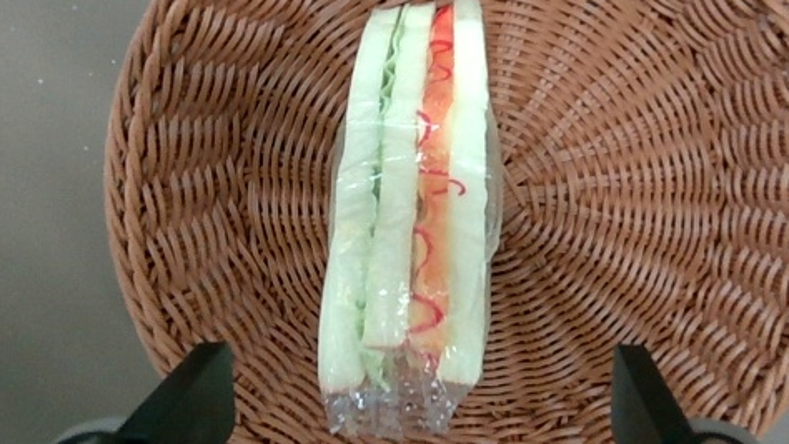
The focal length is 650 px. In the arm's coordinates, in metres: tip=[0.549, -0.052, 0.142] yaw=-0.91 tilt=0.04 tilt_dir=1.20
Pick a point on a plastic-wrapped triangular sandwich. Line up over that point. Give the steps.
Plastic-wrapped triangular sandwich: at (408, 208)
Where the gripper would land: (433, 322)
Gap right in the picture ≈ -0.009 m
Gap up in the picture ≈ 0.027 m
Picture right, in the arm's axes = (cos(yaw), sin(yaw)) = (cos(-0.91), sin(-0.91)) = (0.614, -0.790)
Picture up, in the arm's axes = (-sin(yaw), cos(yaw)) = (0.790, 0.614)
Move = gap right × picture right + gap up × picture up = -0.009 × (0.614, -0.790) + 0.027 × (0.790, 0.614) = (0.016, 0.024) m
New position = tip + move = (0.549, -0.052) + (0.016, 0.024) = (0.565, -0.028) m
Distance to move = √(0.016² + 0.024²) = 0.029 m
Lined up before the move (within 0.02 m)? 0.029 ≥ 0.02, so no
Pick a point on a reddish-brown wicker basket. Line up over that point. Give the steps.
Reddish-brown wicker basket: at (721, 74)
Where the gripper would land: (433, 322)
Gap right in the picture ≈ 0.116 m
Gap up in the picture ≈ 0.067 m
Picture right, in the arm's axes = (cos(yaw), sin(yaw)) = (cos(-0.91), sin(-0.91)) = (0.614, -0.790)
Picture up, in the arm's axes = (-sin(yaw), cos(yaw)) = (0.790, 0.614)
Move = gap right × picture right + gap up × picture up = 0.116 × (0.614, -0.790) + 0.067 × (0.790, 0.614) = (0.124, -0.051) m
New position = tip + move = (0.549, -0.052) + (0.124, -0.051) = (0.673, -0.103) m
Distance to move = √(0.124² + (-0.051)²) = 0.134 m
Lined up before the move (within 0.02 m)? 0.134 ≥ 0.02, so no
